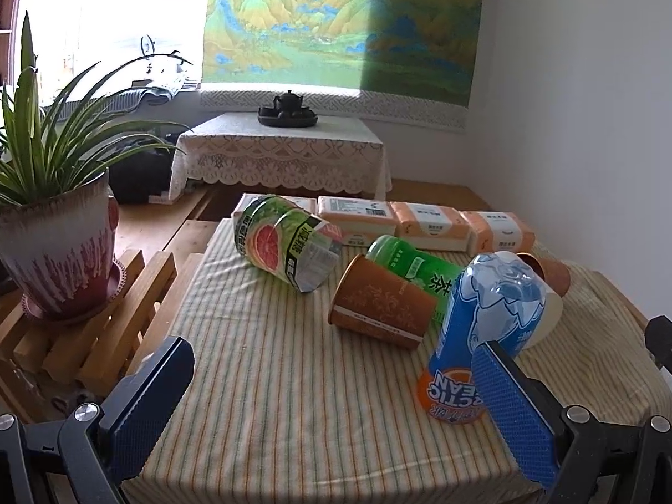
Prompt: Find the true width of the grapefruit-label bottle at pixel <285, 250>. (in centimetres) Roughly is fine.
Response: I'd estimate 8 cm.

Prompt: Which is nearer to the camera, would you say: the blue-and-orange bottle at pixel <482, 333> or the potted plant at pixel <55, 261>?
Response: The blue-and-orange bottle is closer to the camera.

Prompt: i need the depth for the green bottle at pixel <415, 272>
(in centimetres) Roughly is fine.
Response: Maybe 33 cm.

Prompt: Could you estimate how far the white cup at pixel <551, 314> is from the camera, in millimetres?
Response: It's roughly 292 mm from the lens.

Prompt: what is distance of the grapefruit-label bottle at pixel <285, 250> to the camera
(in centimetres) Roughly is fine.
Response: It's about 34 cm away.

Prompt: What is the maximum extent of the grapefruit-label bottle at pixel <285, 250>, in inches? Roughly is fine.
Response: About 5 in, I think.

